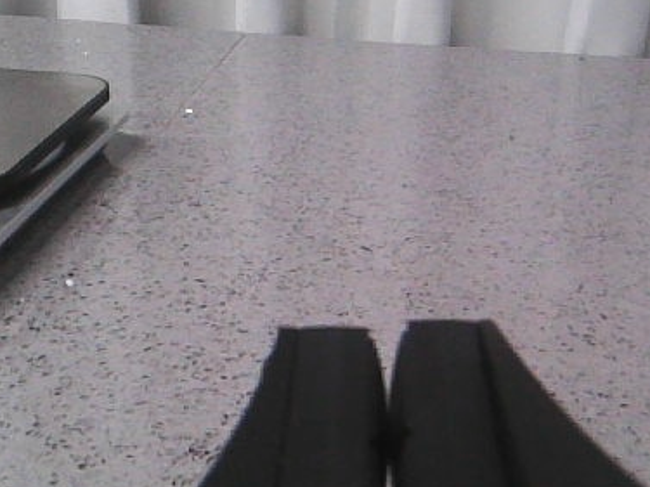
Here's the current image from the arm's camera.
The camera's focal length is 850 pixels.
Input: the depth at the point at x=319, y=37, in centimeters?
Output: 70.4 cm
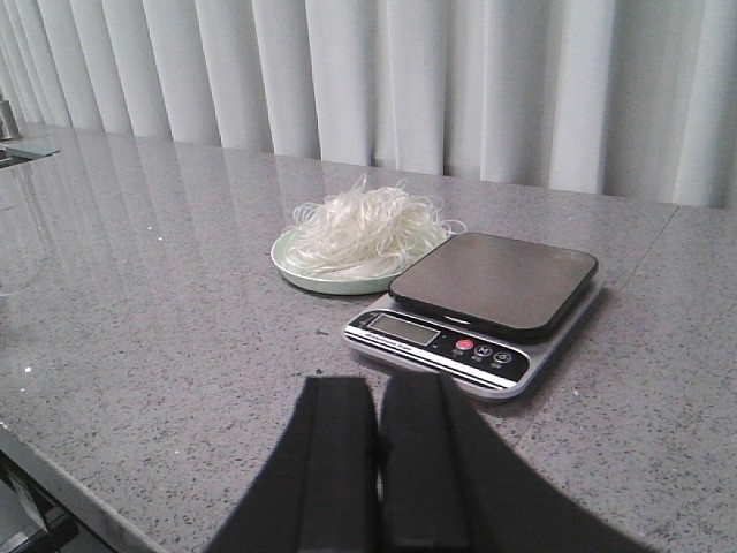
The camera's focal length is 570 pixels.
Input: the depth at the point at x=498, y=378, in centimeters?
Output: 36.9 cm
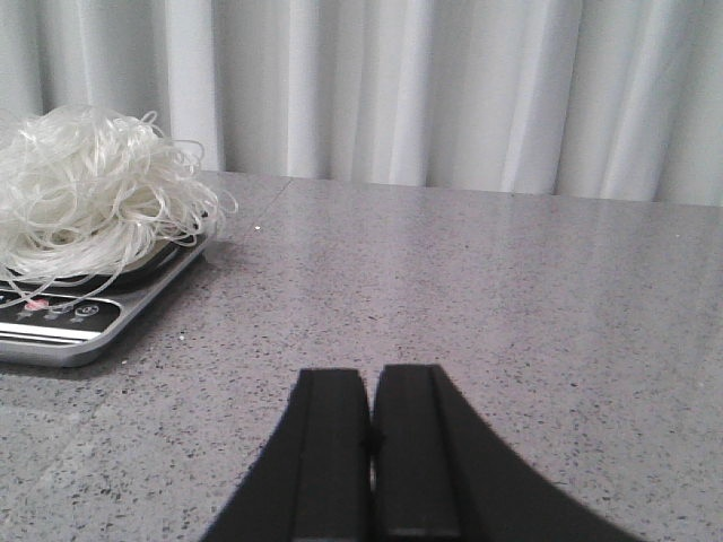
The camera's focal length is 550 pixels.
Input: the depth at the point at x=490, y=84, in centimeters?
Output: 65.8 cm
